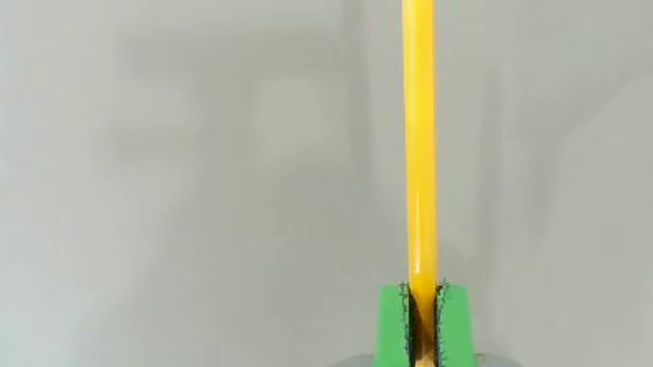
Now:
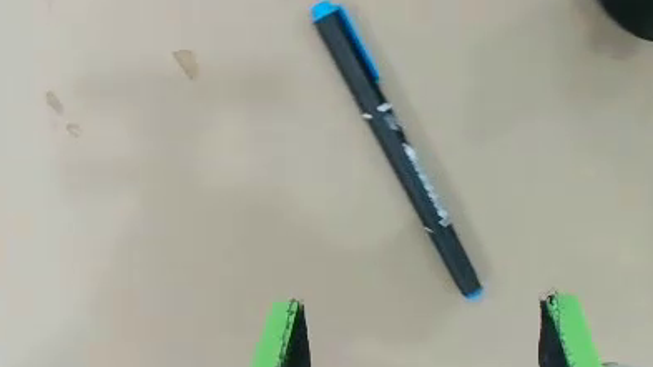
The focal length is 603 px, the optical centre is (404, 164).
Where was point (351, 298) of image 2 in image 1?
out of view
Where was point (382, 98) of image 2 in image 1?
out of view
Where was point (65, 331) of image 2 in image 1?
out of view
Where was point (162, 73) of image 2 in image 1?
out of view
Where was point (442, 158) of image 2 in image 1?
out of view
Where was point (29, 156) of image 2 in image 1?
out of view
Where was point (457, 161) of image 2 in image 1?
out of view
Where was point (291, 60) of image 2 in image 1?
out of view
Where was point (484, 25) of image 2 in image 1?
out of view
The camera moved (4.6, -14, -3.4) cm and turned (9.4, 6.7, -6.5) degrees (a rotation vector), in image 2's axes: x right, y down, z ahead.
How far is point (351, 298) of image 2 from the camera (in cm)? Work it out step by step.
Match in image 1: out of view, so can't triangulate
Depth by eye ≈ 24.2 cm
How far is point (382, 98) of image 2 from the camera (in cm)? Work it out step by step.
Match in image 1: out of view, so can't triangulate
Depth by eye ≈ 22.8 cm
